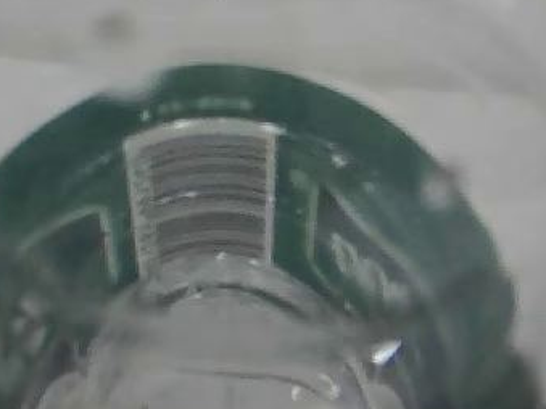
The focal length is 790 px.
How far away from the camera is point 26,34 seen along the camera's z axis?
14.30 inches

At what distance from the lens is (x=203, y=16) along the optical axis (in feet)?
1.18

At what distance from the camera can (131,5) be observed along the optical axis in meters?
0.36

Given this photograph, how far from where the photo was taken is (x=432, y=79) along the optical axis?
1.179ft

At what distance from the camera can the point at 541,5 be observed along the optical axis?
347 millimetres

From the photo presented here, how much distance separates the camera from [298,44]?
0.36 meters

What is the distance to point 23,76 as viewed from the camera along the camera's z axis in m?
0.35

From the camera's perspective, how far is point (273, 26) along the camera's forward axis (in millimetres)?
359

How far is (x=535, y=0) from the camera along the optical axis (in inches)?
13.64
